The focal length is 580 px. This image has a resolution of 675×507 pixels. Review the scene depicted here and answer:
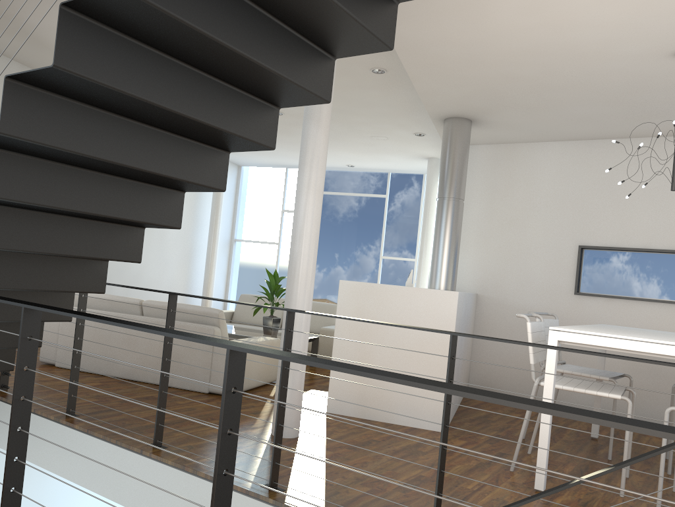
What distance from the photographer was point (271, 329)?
5232mm

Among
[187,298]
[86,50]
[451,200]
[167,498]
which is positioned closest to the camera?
[86,50]

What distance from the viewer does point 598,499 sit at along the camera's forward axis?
2.56m

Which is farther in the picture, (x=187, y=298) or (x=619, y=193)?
(x=187, y=298)

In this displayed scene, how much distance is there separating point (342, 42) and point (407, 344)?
6.67 feet

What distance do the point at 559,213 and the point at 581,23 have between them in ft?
7.59

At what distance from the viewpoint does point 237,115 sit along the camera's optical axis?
212cm

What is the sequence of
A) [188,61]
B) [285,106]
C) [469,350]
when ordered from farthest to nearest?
[469,350], [285,106], [188,61]

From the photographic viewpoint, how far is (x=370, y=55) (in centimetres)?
404

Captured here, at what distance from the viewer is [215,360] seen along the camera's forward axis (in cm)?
388

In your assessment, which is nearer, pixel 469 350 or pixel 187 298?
pixel 469 350

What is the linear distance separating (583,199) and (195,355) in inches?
131

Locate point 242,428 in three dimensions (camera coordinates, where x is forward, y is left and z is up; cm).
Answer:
(312, 51, -85)

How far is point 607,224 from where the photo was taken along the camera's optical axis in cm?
472

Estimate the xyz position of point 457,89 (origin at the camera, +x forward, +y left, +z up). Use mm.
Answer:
(3944, -807, 1209)

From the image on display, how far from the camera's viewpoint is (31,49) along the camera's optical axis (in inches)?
181

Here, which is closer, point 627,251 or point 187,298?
point 627,251

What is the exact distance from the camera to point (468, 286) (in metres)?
5.32

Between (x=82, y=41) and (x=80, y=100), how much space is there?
0.29 meters

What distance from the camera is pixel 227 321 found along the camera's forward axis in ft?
22.1

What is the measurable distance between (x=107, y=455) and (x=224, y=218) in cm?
610

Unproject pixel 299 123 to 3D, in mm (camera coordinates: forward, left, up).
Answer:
(6015, 390, 1498)

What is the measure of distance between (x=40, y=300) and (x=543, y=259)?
385 centimetres
